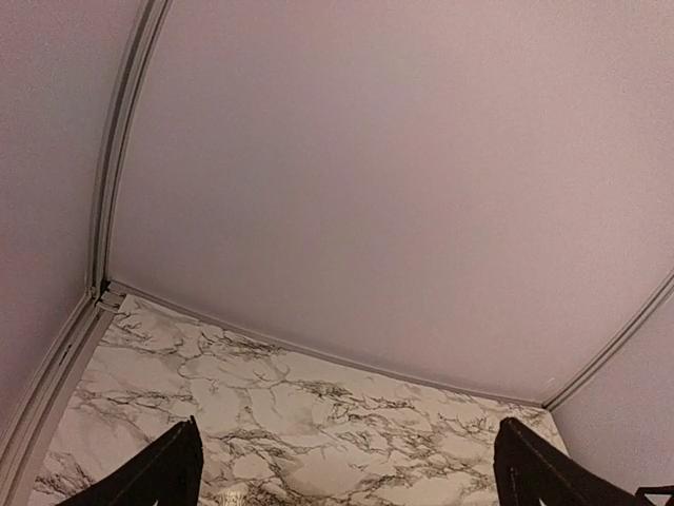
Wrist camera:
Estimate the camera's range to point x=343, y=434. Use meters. 0.534 m
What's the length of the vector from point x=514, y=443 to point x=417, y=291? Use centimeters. 54.4 cm
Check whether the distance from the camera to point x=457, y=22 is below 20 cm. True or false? false
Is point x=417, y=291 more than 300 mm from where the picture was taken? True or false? true
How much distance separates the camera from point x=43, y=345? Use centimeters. 38.1 cm
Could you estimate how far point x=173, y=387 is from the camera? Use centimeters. 45.6 cm
